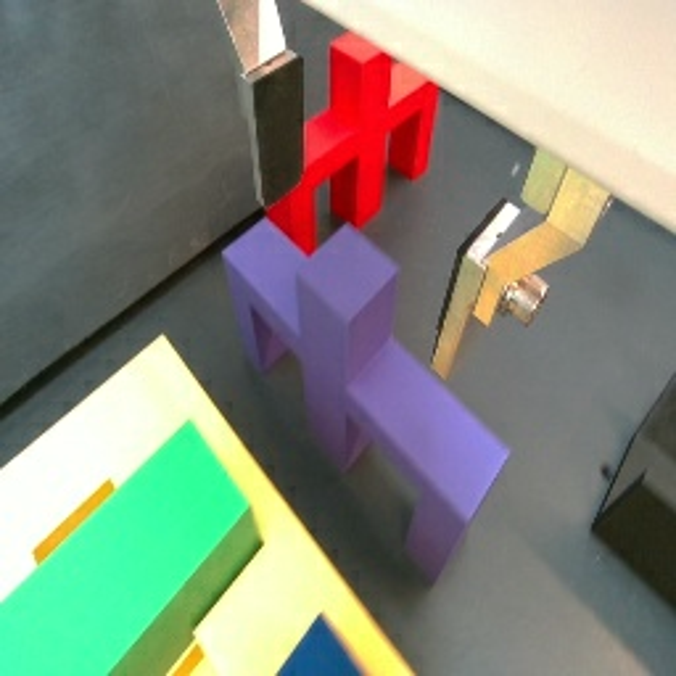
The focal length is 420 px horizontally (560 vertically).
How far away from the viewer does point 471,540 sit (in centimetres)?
21.5

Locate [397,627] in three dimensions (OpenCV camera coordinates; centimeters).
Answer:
(3.2, 10.2, 19.6)

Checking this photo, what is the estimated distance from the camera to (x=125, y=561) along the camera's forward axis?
5.17 inches

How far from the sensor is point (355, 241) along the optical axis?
0.573 feet

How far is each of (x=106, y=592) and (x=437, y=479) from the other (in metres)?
0.117

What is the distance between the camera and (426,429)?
0.170 m

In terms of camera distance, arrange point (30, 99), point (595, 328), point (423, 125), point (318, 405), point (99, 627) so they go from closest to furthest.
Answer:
point (99, 627), point (318, 405), point (30, 99), point (595, 328), point (423, 125)

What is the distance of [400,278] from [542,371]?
107 mm

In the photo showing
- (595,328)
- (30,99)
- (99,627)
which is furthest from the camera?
(595,328)

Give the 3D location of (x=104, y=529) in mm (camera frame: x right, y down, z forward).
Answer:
(-75, 47, 136)

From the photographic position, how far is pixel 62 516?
0.166 m

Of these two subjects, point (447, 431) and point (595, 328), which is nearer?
point (447, 431)

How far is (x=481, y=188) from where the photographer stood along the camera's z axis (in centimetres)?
35.8

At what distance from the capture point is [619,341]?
0.277 metres

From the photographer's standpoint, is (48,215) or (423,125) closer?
(48,215)

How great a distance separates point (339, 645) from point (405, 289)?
211 millimetres

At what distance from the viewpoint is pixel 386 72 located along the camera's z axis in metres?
0.273

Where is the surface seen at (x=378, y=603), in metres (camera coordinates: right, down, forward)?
(0.024, 0.096, 0.201)

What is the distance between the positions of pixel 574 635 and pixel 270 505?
0.152 metres

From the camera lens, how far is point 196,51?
0.301 m

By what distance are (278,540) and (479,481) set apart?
0.262 ft

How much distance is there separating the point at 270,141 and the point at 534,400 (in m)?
0.202

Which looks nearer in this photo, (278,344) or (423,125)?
(278,344)
